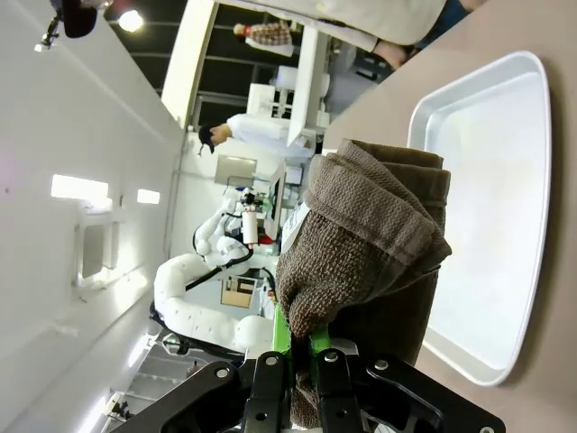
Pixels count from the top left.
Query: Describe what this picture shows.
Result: A gripper holds a brown towel beside a white tray on a table, with a white robot arm and people in the bright room behind.
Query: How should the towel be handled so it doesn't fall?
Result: Grip it firmly through several layers.
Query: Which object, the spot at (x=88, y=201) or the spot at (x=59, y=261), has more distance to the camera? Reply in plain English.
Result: Looks like the spot at (x=88, y=201).
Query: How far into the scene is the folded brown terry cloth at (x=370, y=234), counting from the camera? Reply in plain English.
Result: Roughly 0.4 ft from the viewpoint.
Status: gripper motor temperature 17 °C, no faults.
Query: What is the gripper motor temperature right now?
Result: 17 °C
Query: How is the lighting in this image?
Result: The room is brightly lit, with some overhead lights washed out to white.
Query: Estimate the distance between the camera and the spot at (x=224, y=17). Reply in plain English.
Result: Roughly 19.7 ft from the viewpoint.
